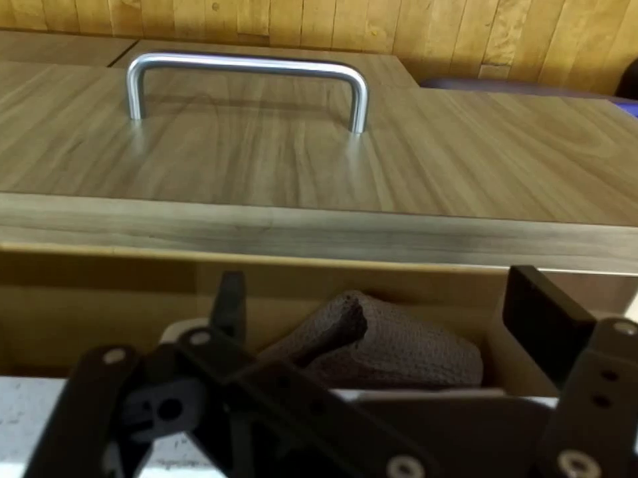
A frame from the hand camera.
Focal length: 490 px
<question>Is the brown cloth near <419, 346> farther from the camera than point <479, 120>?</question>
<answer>yes</answer>
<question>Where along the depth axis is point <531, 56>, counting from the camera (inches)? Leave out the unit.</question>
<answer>36.8</answer>
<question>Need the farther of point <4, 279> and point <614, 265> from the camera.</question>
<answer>point <4, 279></answer>
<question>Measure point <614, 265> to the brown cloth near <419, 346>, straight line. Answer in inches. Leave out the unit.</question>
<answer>6.0</answer>
